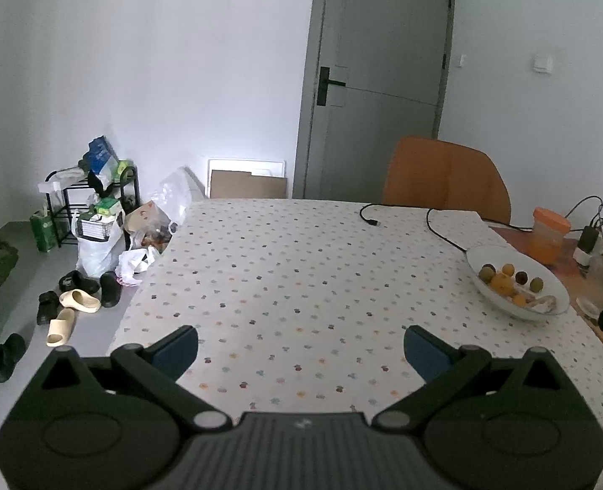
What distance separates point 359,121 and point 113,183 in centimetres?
148.9

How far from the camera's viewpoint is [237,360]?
0.288 meters

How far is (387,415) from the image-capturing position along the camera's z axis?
6.0 centimetres

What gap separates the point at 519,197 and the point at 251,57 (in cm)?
153.9

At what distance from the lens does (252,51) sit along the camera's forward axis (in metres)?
1.498

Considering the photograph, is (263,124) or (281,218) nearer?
(281,218)

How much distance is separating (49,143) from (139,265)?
3.867 ft

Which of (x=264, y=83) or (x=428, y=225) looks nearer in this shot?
(x=428, y=225)

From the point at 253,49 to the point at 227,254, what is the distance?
4.981 ft

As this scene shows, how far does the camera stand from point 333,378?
28.0 centimetres

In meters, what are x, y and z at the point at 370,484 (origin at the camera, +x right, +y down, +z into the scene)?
(0.011, 0.039, 0.040)

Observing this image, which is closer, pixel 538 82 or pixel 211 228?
pixel 211 228

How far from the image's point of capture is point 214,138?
1.709 metres

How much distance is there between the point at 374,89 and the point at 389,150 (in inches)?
15.33

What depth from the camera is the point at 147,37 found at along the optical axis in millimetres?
1355

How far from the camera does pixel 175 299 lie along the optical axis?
1.167ft

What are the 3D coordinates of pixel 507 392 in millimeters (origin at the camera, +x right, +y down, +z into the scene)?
(51, 36, 59)

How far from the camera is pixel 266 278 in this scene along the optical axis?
417 mm

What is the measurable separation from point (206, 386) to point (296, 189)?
170.5 cm

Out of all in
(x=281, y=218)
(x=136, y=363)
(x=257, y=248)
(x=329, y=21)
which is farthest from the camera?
(x=329, y=21)

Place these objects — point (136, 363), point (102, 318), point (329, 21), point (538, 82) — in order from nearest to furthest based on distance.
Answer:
1. point (136, 363)
2. point (538, 82)
3. point (102, 318)
4. point (329, 21)

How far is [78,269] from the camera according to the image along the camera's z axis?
1488mm

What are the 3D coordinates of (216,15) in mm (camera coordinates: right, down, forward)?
(-478, -1285, 1363)
